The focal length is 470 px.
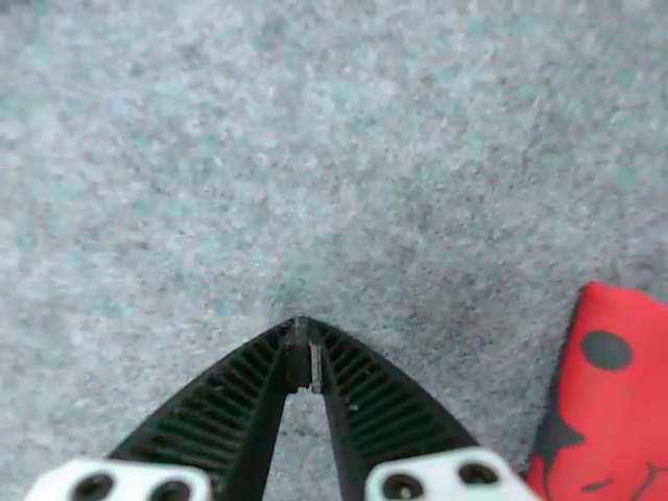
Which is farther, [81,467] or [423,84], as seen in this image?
[423,84]

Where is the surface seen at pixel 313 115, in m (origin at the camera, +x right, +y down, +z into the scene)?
(-0.002, -0.033, 0.117)

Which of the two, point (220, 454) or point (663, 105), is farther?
point (663, 105)

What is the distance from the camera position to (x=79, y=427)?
0.141 m

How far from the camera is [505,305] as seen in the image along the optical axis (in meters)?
0.135

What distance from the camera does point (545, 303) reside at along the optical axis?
135mm

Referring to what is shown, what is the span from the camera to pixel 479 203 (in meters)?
0.126

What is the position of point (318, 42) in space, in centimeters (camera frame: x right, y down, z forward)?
(-0.1, -4.8, 11.3)

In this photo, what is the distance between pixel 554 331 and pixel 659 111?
0.064 m

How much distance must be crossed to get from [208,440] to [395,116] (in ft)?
0.276

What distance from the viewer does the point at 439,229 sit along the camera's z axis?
0.128m

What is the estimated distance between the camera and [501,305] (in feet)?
0.442

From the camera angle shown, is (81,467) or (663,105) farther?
(663,105)

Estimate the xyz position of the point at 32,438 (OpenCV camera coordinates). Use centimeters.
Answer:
(-8.6, 5.7, 14.1)

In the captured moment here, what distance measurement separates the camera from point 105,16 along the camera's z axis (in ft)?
0.359

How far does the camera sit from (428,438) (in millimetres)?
83

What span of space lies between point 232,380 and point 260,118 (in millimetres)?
62

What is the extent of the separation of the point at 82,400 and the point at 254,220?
0.243ft

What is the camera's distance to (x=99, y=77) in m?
0.113

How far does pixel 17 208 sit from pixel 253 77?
0.225 feet

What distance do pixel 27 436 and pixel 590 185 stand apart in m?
0.175
